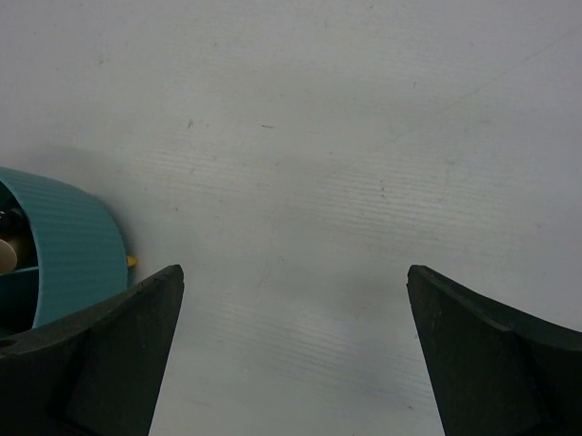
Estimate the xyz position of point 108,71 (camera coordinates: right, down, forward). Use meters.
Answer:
(-0.152, -0.122, 0.312)

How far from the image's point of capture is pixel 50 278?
203mm

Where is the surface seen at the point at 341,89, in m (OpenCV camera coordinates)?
(0.036, -0.093, 0.268)

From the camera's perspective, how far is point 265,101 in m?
0.28

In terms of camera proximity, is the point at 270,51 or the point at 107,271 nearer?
the point at 107,271

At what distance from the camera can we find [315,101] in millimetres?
271

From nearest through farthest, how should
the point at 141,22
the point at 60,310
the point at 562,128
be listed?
the point at 60,310
the point at 562,128
the point at 141,22

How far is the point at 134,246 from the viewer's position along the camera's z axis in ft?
0.96

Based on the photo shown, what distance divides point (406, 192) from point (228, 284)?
142mm

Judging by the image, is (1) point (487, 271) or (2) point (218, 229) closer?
(1) point (487, 271)

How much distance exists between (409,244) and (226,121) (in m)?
0.16

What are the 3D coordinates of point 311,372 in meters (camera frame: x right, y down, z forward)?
(0.014, 0.106, 0.256)

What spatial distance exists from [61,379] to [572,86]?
301mm

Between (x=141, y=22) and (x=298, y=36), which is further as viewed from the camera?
(x=141, y=22)

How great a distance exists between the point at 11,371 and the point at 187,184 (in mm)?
235

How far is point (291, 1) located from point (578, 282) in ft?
0.90

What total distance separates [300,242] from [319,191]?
0.125 ft

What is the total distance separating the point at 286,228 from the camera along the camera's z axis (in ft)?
0.88

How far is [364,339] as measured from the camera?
250mm

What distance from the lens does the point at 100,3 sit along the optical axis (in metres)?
0.32

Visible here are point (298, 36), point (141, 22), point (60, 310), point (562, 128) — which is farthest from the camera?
point (141, 22)

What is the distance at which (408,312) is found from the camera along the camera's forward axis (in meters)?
0.25

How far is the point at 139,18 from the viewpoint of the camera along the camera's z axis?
0.31m
